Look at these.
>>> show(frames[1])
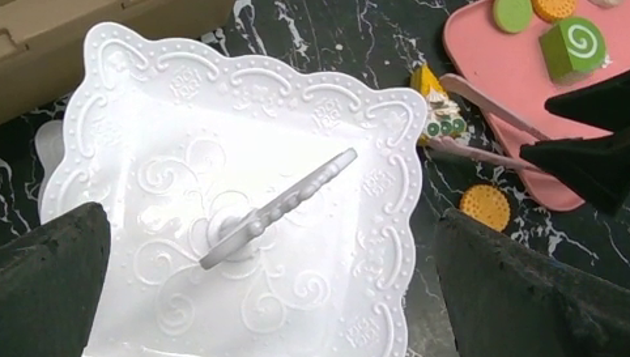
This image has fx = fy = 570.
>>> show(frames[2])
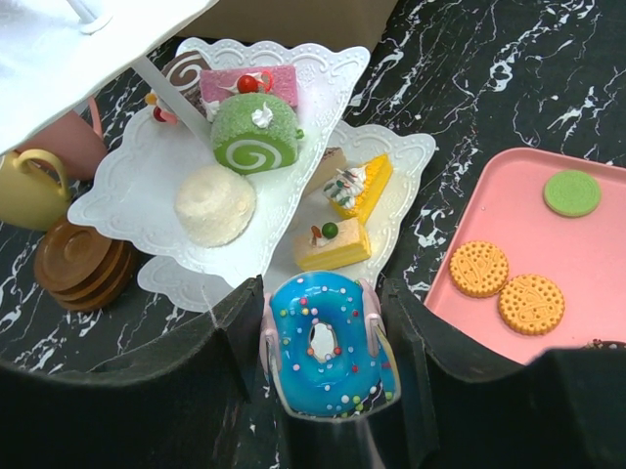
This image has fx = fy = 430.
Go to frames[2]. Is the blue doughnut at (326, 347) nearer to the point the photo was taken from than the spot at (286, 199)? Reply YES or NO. YES
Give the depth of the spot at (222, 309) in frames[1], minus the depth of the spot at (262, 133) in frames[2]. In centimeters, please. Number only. -5.2
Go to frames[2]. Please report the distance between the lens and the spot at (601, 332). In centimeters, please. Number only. 30.0
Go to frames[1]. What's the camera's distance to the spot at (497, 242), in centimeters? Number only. 11.6
